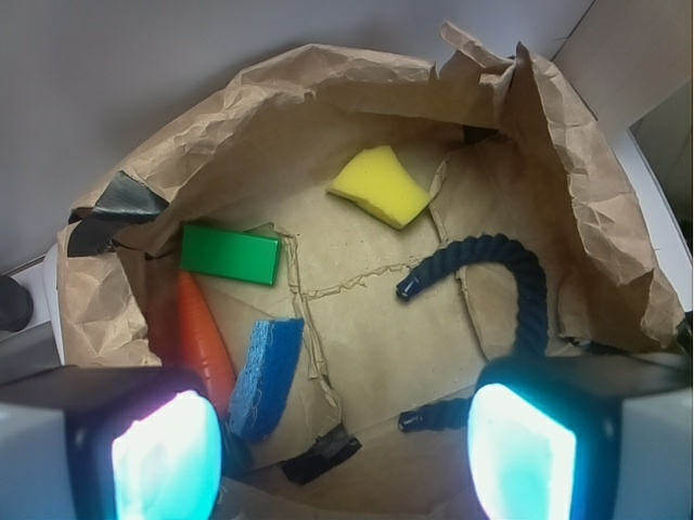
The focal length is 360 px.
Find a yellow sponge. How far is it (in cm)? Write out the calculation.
Pixel: (374, 179)
Opposite edges: (350, 160), (410, 220)
Apparent size = √((410 - 350)² + (220 - 160)²) = 85 px
True size ≈ 5.3 cm
Distance from the camera = focal length · true size / apparent size = 360 · 5.3 / 85 = 22.4 cm
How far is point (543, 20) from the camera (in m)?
0.212
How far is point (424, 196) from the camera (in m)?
0.221
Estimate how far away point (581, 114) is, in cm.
13.6
